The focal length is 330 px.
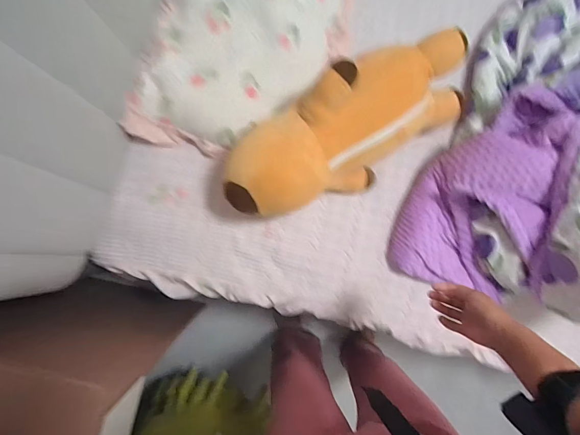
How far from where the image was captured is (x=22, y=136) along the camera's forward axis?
0.545 meters

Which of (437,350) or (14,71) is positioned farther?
(437,350)

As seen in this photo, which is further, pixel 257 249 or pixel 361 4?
pixel 361 4

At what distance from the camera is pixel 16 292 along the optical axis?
58.6 cm

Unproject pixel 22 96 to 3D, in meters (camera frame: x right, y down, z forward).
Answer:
(-0.437, -0.198, 0.532)

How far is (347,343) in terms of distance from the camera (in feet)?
3.620

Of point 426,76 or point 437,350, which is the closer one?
point 426,76

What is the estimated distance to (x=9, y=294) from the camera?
577 mm

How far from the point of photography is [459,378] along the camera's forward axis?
1.256 m

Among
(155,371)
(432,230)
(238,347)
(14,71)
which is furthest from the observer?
(238,347)

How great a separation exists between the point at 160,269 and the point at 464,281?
77.2 centimetres

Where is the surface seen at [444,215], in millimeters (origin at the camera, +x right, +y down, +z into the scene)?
(378, -6, 798)

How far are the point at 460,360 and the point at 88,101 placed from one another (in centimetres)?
143.3

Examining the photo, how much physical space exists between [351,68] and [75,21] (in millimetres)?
512

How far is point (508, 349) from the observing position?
0.447 m

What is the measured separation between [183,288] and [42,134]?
45.4cm

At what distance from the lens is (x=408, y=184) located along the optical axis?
851 mm

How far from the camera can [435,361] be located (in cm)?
132.2

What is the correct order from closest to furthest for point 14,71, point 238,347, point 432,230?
point 14,71 → point 432,230 → point 238,347

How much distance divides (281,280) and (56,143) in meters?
0.560

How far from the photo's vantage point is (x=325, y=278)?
2.787 feet

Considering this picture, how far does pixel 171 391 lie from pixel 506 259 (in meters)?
0.995

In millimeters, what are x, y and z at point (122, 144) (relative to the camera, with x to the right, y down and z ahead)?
(-385, -168, 749)
